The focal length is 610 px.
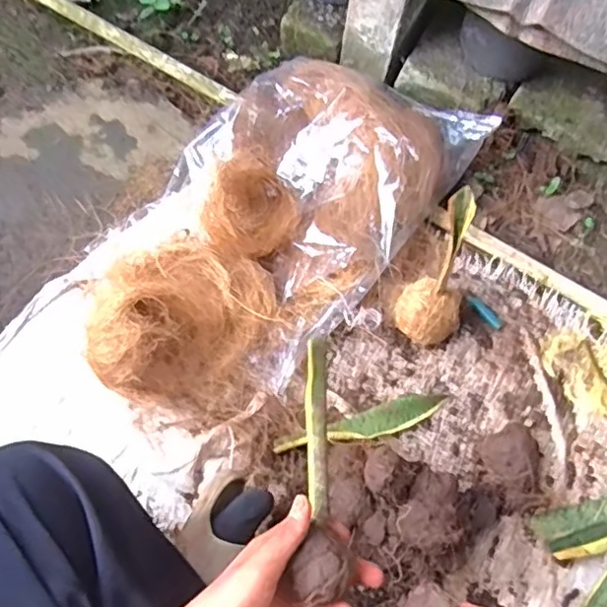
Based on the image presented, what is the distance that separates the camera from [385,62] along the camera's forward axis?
2.747 feet

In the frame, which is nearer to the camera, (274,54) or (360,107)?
(360,107)

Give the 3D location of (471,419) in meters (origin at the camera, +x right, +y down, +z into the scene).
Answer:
(0.195, 0.135, 0.708)

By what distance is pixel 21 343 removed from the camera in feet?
2.357

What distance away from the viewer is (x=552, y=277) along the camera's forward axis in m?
0.780

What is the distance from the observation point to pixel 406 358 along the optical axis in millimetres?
737

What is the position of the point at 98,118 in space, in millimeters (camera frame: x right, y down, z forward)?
(-291, -262, 864)

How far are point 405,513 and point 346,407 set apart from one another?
146mm

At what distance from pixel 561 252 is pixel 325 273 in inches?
13.36

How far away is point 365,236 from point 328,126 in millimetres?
150

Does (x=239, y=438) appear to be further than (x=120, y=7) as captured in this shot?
No

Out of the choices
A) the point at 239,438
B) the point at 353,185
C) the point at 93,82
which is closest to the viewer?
the point at 239,438

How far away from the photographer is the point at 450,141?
81.2 cm

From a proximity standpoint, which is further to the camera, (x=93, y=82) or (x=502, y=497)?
(x=93, y=82)

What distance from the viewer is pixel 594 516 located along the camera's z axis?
0.668m

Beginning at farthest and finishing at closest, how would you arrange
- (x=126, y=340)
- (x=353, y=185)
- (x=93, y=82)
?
1. (x=93, y=82)
2. (x=353, y=185)
3. (x=126, y=340)

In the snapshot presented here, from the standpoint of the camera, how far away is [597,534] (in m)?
0.658

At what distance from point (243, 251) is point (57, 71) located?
46.2cm

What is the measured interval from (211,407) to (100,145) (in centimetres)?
41.2

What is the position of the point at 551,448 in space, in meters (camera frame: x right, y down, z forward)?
(0.286, 0.168, 0.702)

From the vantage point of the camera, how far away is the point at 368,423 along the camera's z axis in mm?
691

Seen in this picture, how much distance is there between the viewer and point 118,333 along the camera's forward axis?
593 millimetres

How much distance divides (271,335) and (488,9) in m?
0.410
